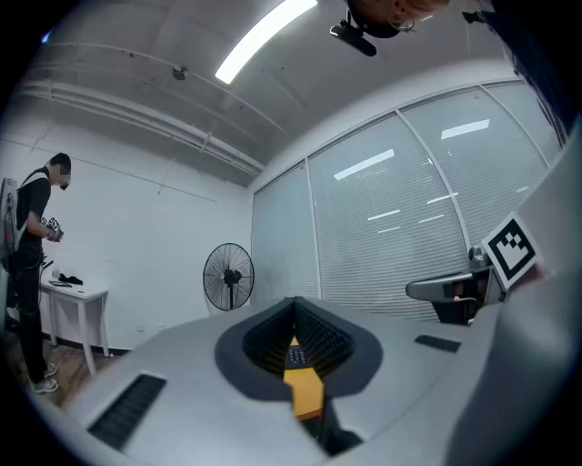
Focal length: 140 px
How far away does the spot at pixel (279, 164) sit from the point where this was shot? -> 6.1 ft
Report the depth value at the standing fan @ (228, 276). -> 4.6 ft
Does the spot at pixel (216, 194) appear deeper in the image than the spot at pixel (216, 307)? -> Yes
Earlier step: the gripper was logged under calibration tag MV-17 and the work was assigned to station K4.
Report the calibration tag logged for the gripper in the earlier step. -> Calibration tag MV-17
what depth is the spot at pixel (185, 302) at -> 4.1 ft
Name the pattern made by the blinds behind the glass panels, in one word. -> Stripes
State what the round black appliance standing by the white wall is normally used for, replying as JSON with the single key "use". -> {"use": "moving air to cool a room"}
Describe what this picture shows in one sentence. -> A fisheye view from a gripper shows a white-walled room with a person in dark clothes standing by a small white table, a black fan, and large glass panels with blinds.
